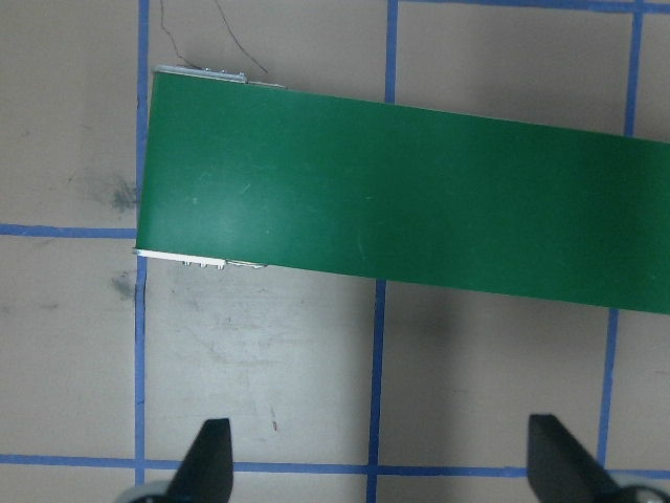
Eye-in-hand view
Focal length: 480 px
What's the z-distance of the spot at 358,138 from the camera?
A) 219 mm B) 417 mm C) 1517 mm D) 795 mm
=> B
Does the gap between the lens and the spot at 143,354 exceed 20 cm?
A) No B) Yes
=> B
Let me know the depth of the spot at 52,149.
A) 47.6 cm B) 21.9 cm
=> A
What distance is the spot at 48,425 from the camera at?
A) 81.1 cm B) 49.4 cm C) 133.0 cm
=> B
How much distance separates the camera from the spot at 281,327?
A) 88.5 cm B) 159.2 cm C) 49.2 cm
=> C
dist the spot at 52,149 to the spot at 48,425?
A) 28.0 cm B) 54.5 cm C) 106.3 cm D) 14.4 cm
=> A
